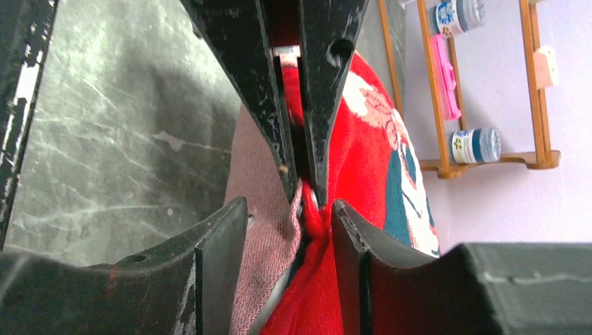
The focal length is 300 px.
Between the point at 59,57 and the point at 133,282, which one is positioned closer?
the point at 133,282

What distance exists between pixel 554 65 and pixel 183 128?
584 mm

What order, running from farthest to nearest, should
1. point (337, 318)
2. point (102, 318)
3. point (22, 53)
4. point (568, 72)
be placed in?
point (568, 72), point (22, 53), point (337, 318), point (102, 318)

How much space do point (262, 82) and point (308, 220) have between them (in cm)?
7.0

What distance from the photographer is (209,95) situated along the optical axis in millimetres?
395

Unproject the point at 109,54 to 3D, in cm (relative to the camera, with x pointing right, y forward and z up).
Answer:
(-20.2, 31.4, 11.7)

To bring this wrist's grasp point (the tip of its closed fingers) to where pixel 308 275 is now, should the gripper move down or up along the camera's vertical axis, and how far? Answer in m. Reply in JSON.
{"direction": "down", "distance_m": 0.031}

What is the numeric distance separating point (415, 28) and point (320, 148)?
82.5 centimetres

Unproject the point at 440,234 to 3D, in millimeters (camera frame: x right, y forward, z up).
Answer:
(320, 693, -158)

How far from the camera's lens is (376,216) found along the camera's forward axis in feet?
0.59

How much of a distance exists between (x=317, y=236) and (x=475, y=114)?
67.7 cm

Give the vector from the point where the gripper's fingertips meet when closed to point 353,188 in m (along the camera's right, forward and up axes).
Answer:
(0.036, 0.028, 0.006)

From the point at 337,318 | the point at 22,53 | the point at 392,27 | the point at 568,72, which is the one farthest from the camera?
the point at 392,27

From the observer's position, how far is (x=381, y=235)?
0.09 meters

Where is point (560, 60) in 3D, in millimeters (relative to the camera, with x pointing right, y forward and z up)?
(509, 588, 207)

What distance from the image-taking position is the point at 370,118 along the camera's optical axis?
0.698 ft

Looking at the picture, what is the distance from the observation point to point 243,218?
14.7cm

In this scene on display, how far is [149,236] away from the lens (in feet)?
1.09

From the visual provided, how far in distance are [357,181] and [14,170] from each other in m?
0.29

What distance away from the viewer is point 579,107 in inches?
21.99

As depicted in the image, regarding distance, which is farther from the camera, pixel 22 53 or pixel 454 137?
pixel 454 137

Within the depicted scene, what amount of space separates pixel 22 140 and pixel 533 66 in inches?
25.79

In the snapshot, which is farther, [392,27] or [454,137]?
[392,27]

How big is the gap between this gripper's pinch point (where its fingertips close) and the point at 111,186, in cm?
24.7

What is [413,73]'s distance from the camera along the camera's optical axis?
0.78 metres

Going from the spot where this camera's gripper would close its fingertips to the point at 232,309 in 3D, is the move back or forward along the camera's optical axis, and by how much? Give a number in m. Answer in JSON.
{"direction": "back", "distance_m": 0.026}

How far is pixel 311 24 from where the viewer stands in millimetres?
84
